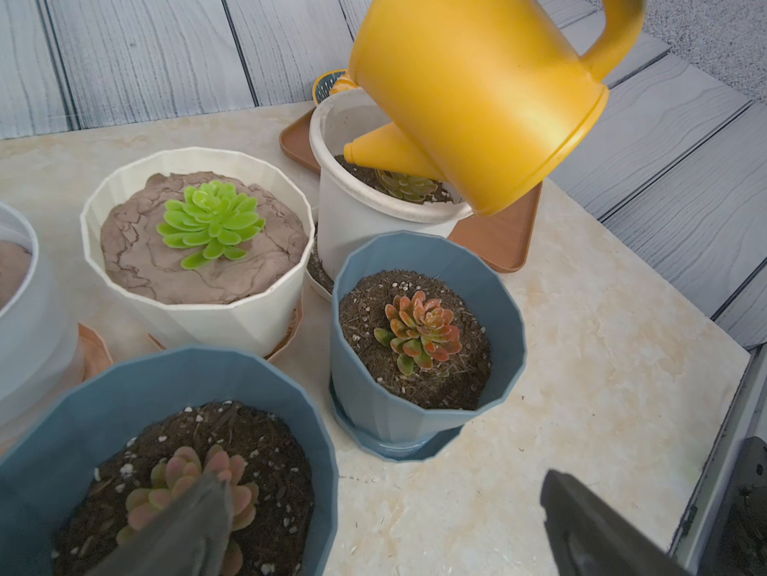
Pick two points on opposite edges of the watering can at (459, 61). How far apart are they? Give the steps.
Real span ≈ 12.2 cm
Edge pixels: (363, 22), (599, 118)
Apparent span = √((599 − 363)² + (118 − 22)²) = 255 px
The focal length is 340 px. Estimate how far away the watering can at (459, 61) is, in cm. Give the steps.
Depth = focal length × real span / apparent span = 340 × 12.2 / 255 = 16.3 cm
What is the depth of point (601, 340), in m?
0.44
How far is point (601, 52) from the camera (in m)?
0.16
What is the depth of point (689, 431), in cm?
39.6
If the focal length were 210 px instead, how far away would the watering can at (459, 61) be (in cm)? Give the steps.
Depth = focal length × real span / apparent span = 210 × 12.2 / 255 = 10.0 cm
